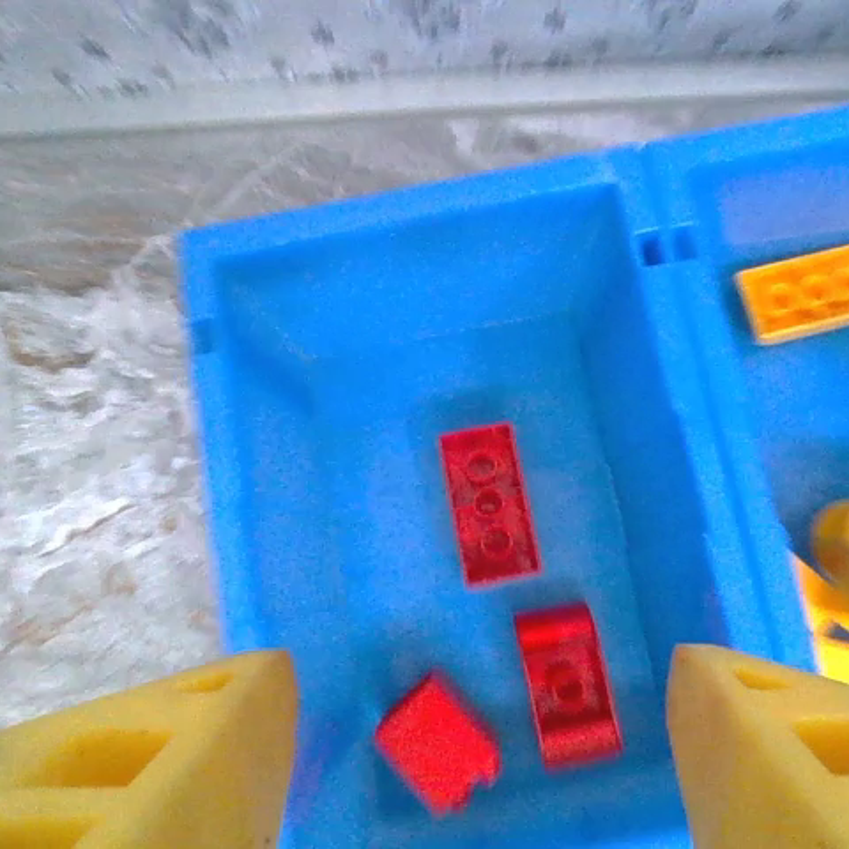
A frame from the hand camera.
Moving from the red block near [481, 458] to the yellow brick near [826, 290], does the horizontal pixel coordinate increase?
Yes.
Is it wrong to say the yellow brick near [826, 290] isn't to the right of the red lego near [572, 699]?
Yes.
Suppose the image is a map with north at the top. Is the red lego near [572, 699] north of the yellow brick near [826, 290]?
No.
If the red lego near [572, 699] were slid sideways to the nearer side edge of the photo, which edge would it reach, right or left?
Right.
